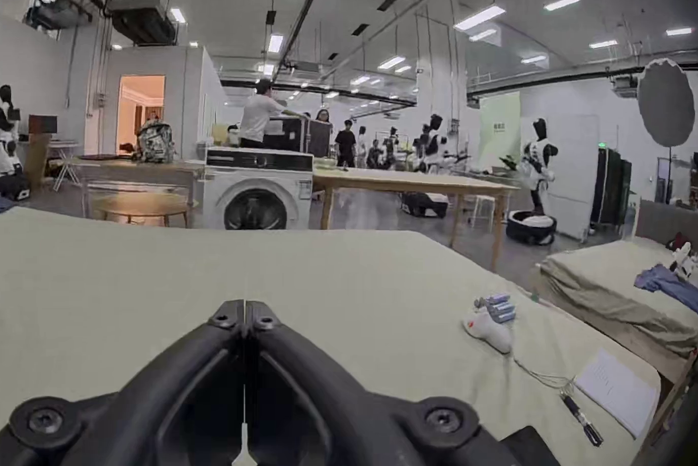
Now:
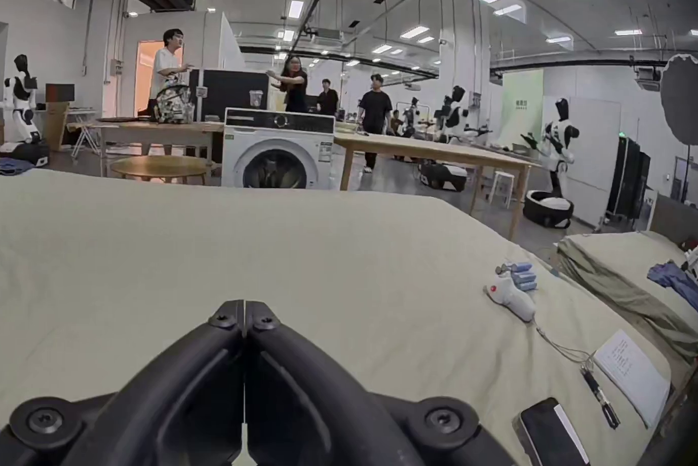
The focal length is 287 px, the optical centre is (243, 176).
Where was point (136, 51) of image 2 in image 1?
[118, 85]
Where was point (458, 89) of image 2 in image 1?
[436, 117]
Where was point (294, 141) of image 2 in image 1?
[274, 180]
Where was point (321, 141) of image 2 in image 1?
[301, 180]
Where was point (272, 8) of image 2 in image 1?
[252, 42]
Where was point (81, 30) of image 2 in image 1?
[65, 61]
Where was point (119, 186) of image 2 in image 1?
[103, 226]
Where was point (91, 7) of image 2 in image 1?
[76, 39]
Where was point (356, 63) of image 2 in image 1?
[335, 95]
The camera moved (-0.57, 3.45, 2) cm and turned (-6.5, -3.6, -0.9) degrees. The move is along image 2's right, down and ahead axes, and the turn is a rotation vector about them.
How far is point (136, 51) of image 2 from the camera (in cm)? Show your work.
Match in image 1: (118, 85)
Lens distortion: too large to triangulate
Depth: about 611.0 cm
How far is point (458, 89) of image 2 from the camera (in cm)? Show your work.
Match in image 1: (436, 117)
Lens distortion: too large to triangulate
Depth: about 337.2 cm
